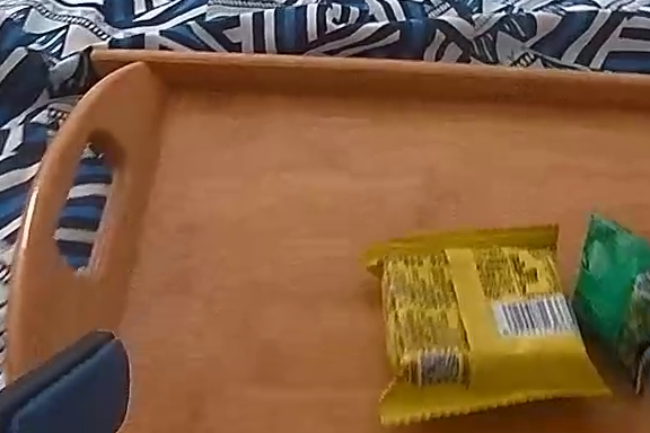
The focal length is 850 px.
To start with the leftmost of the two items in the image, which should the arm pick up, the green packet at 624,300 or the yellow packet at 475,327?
the yellow packet
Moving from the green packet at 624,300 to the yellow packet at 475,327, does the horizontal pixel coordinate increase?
no
